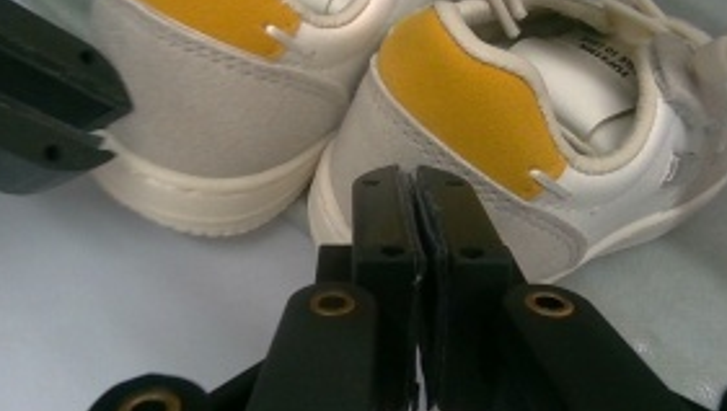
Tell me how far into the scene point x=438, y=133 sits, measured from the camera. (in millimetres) Point x=438, y=133 sits about 95 millimetres away.
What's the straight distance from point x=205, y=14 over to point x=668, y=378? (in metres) roughly 0.148 metres
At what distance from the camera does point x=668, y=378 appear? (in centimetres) Somewhere near 15.4 centimetres.
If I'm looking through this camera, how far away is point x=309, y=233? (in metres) Point x=309, y=233 sits about 0.160 metres away.
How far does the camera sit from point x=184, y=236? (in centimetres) Around 15.4 centimetres.
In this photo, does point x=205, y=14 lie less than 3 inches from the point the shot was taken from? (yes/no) No.
